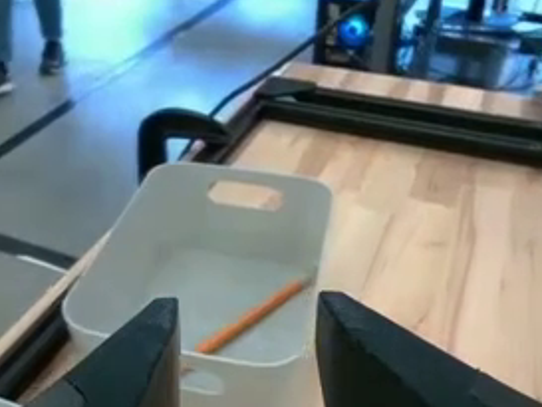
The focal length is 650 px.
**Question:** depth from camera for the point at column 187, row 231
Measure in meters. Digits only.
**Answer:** 0.525

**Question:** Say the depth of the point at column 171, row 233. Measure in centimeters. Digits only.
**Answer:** 52.0

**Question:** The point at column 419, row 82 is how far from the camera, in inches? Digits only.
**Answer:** 33.8

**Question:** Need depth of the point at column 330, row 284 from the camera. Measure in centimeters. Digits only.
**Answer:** 51.3

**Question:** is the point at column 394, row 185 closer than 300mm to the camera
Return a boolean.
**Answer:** false

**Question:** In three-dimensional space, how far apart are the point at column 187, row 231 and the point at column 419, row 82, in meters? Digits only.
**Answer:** 0.457

